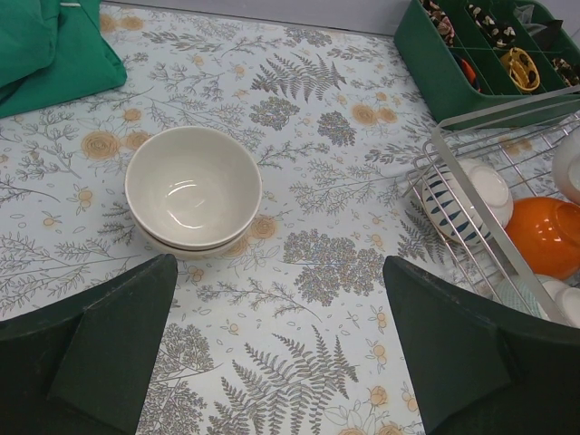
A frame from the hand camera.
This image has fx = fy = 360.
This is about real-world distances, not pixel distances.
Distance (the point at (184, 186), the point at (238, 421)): 22.2 cm.
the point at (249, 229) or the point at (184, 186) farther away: The point at (249, 229).
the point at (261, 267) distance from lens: 38.2 cm.
